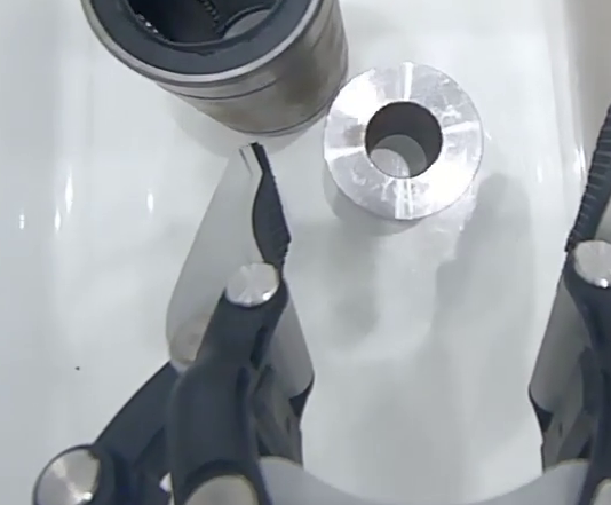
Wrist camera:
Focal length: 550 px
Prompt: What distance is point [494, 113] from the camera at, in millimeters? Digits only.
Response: 169

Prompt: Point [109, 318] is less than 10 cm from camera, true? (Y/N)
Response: N

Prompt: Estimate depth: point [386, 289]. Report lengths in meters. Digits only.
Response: 0.178

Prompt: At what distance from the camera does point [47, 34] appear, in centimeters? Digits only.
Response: 18.5

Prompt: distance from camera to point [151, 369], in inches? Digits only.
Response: 7.4

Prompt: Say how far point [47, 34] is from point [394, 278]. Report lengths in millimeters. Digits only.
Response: 134

